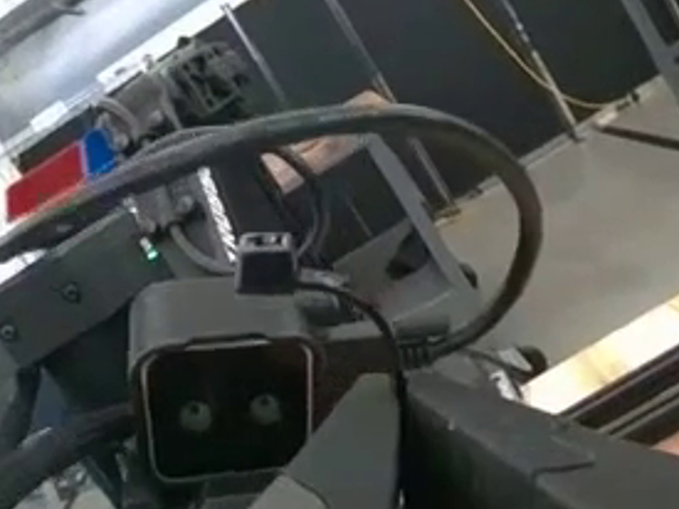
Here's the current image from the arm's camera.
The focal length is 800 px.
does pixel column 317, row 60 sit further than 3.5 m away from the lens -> Yep
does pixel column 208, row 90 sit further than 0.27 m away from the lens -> Yep
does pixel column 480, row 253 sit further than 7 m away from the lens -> Nope
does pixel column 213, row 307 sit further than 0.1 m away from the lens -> Yep
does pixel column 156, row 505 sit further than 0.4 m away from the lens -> Nope
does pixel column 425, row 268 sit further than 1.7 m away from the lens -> Yep
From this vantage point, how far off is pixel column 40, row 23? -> 4.84 m
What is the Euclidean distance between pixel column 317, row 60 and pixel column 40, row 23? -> 1.73 m
